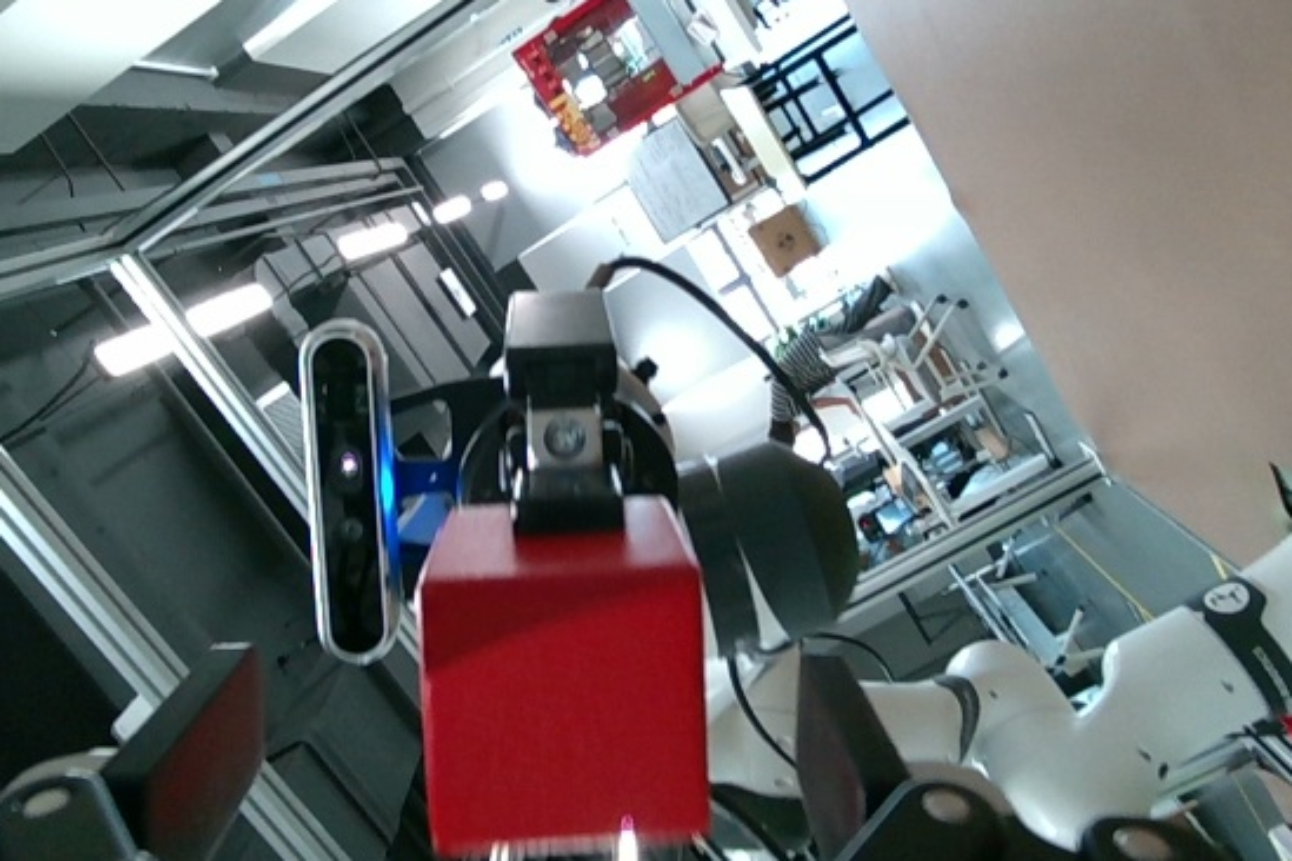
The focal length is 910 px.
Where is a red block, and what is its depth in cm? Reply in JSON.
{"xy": [558, 643], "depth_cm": 14.0}
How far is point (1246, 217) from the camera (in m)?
0.689
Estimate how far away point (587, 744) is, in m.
0.140
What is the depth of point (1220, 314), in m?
0.812
